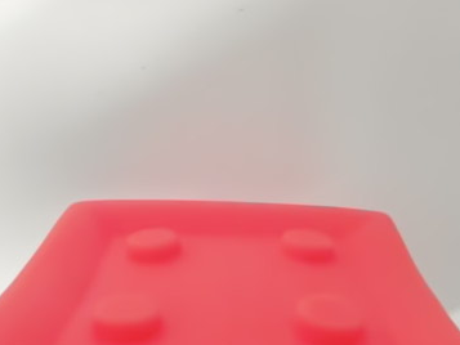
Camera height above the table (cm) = 13.7
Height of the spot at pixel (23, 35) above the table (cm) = 0.0
